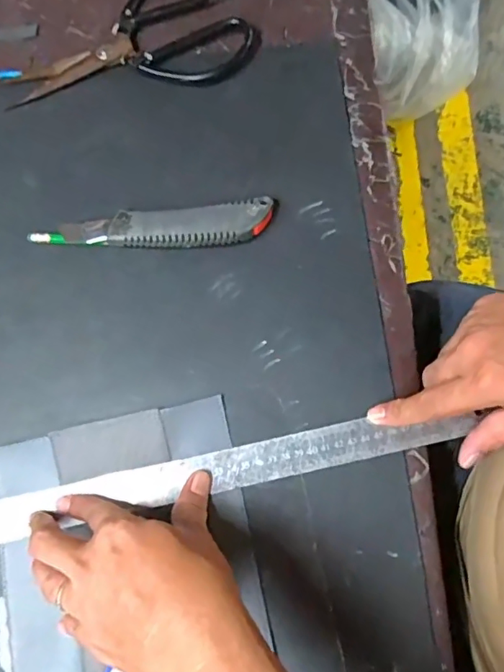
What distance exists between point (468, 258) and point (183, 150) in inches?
37.56

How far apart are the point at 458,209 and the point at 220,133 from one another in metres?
0.961

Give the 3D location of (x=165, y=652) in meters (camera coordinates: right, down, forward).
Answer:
(-0.042, 0.155, 0.266)

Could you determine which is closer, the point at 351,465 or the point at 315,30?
the point at 351,465

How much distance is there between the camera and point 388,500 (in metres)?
0.374

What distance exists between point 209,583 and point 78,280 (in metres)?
0.255

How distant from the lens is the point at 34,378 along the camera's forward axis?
412mm

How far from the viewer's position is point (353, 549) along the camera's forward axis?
37.2 centimetres

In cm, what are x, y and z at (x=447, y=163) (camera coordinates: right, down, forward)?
(48.2, -42.6, 126.5)

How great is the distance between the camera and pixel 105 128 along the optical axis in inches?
17.88

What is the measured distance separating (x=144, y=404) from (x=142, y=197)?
17.1 cm

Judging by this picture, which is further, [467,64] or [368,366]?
[467,64]

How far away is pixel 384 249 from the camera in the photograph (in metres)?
0.414

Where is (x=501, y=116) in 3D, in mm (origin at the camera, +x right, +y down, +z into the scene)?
(629, -554, 1283)

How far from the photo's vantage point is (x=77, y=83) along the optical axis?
46.7 cm

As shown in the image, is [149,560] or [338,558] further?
[338,558]

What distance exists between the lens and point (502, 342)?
31.8 centimetres

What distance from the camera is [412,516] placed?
1.217ft

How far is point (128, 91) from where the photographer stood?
0.457m

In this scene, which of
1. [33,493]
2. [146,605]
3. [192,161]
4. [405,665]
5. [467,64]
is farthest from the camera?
[467,64]

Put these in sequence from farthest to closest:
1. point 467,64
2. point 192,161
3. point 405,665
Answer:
point 467,64 → point 192,161 → point 405,665

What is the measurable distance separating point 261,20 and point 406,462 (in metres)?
0.400

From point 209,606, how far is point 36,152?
38.2 centimetres
